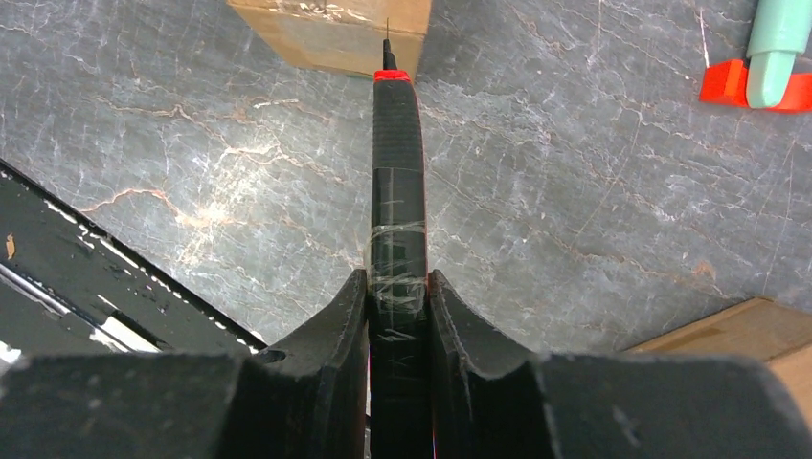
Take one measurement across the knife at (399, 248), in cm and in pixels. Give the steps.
True size ≈ 1.7 cm
Edge pixels: (369, 250), (426, 248)
Size in pixels = √((426 - 369)² + (250 - 248)²) = 57 px
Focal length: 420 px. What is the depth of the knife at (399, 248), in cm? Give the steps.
Distance = focal length · true size / size in pixels = 420 · 1.7 / 57 = 12.5 cm
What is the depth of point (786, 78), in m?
0.291
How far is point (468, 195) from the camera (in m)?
0.322
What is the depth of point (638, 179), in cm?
32.4
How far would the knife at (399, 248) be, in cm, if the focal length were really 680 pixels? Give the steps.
Distance = focal length · true size / size in pixels = 680 · 1.7 / 57 = 20.3 cm
